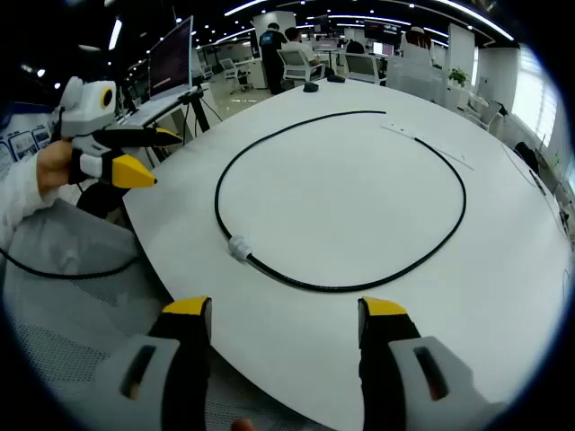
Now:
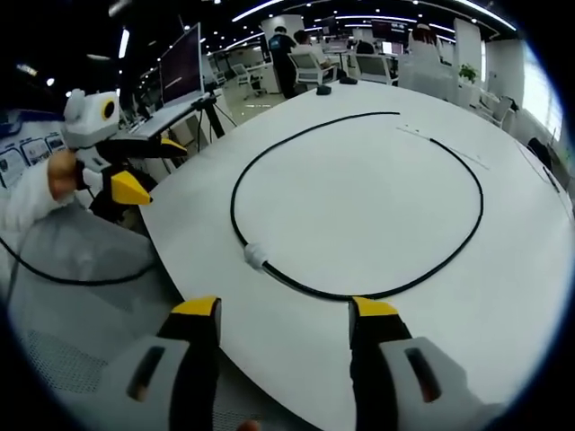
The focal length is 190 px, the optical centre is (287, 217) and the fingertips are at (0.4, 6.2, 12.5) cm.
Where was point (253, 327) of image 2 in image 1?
[240, 320]
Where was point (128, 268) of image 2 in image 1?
[112, 261]
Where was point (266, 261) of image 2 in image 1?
[250, 254]
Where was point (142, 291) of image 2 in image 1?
[127, 284]
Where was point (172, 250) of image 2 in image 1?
[157, 244]
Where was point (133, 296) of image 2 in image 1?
[119, 291]
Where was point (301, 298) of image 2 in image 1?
[286, 290]
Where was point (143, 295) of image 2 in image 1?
[128, 289]
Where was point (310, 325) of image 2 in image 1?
[296, 317]
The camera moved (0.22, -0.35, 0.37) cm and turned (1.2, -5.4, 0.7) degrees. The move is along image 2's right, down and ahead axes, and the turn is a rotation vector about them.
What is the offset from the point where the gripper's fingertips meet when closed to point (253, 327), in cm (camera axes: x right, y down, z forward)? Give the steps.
In image 1: (240, 320)
Lens distortion: too large to triangulate
Depth by eye: about 18.2 cm
Right of the camera: about -3.7 cm
Down from the camera: about 12.1 cm
Offset = (right, down, depth) - fingertips = (-3.7, 12.1, 18.2) - (0.4, 6.2, 12.5) = (-4.1, 5.9, 5.7) cm
Would closing now pinch that exact spot? no
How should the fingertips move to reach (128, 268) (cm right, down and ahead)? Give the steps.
In image 1: (112, 261)
Lens distortion: too large to triangulate
Depth by eye: about 21.0 cm
Right of the camera: about -24.7 cm
Down from the camera: about 7.9 cm
Offset = (right, down, depth) - fingertips = (-24.7, 7.9, 21.0) - (0.4, 6.2, 12.5) = (-25.1, 1.7, 8.5) cm
Would closing now pinch that exact spot? no
